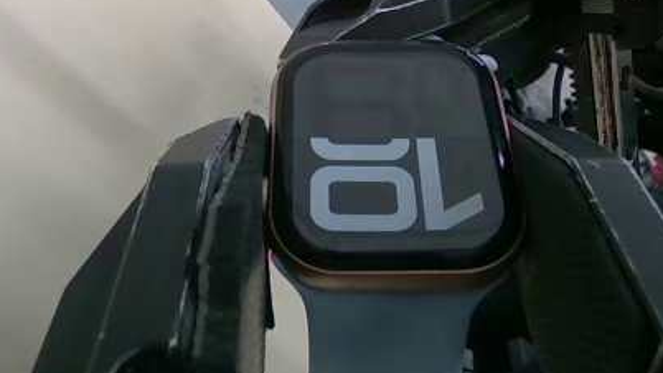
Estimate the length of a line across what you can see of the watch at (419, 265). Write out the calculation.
Physical size ≈ 2.8 cm
Edges: (279, 265), (507, 265)
Size in the image = 507 - 279 = 228 px
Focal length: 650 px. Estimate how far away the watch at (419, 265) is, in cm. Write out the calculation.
Distance from the camera = focal length · physical size / size in the image = 650 · 2.8 / 228 = 8.0 cm
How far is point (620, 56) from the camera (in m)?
0.16
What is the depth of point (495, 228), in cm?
8.1
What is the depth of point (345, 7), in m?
0.12
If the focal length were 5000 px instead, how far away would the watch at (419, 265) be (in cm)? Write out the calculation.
Distance from the camera = focal length · physical size / size in the image = 5000 · 2.8 / 228 = 61.4 cm
